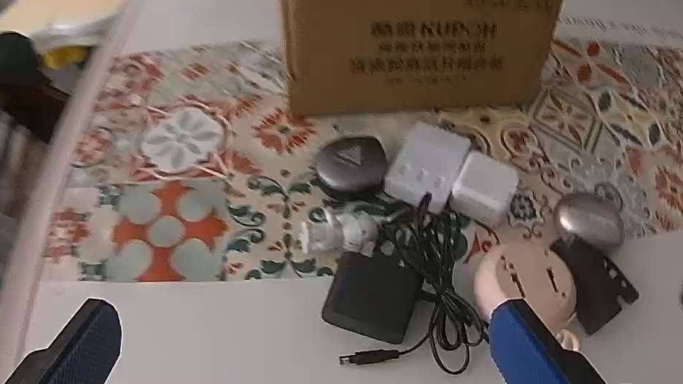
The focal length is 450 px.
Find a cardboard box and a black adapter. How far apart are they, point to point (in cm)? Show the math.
Cardboard box: at (409, 7), depth ≈ 30.8 cm
Black adapter: at (372, 293), depth ≈ 25.6 cm
Gap across the image ≈ 19.7 cm
Depth gap = 30.8 - 25.6 = 5.2 cm
Straight-line distance = √(gap across the image² + depth gap²) = √(19.7² + 5.2²) = 20.4 cm
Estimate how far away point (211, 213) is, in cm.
33.3
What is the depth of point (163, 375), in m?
0.25
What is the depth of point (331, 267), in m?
0.30
